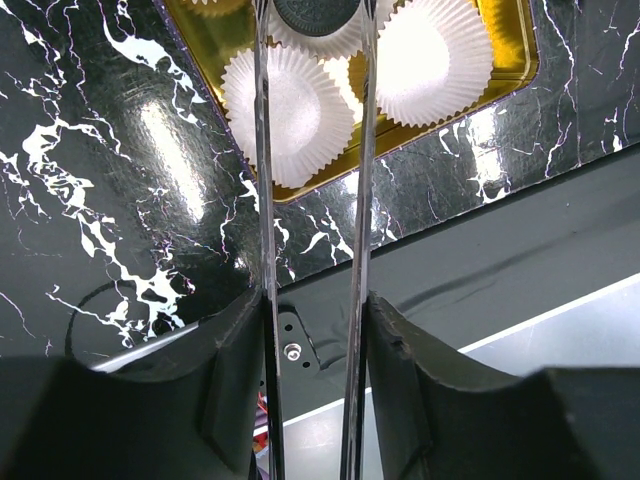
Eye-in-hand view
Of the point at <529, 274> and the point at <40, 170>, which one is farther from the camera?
The point at <529, 274>
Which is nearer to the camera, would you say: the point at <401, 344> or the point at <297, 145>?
The point at <401, 344>
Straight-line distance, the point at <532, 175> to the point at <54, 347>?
38.0 centimeters
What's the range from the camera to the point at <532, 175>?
30.0 centimeters
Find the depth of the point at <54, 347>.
28.0 centimeters
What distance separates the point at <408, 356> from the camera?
8.0 centimeters
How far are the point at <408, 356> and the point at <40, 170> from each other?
25.1 centimeters
